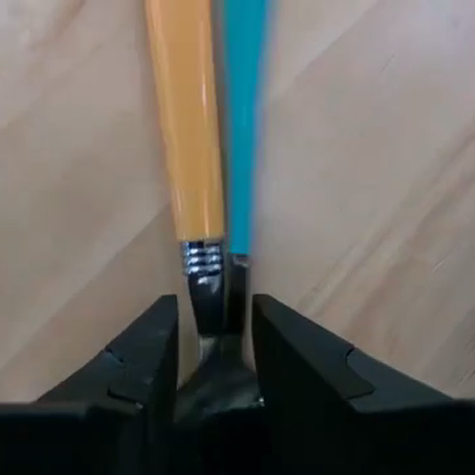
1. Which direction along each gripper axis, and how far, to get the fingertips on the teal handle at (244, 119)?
7 millimeters to the right, 47 millimeters up and 17 millimeters forward
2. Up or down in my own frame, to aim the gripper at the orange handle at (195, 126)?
up
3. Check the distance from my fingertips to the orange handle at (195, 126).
48 millimeters
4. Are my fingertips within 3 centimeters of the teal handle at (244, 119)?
no
